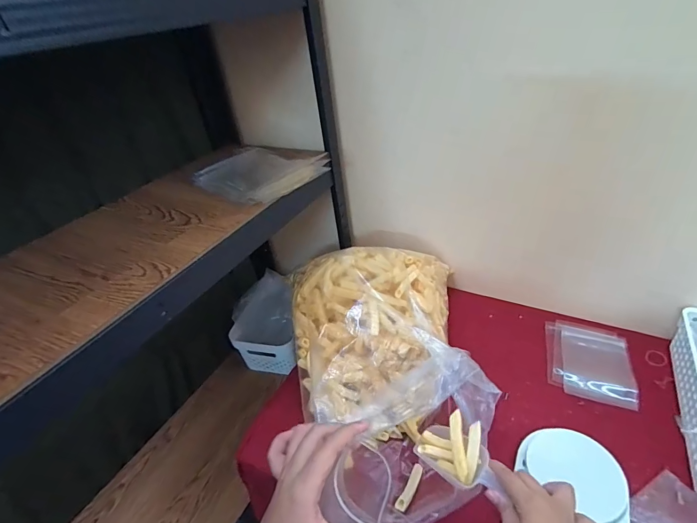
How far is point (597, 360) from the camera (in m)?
0.64
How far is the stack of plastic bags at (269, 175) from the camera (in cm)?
67.3
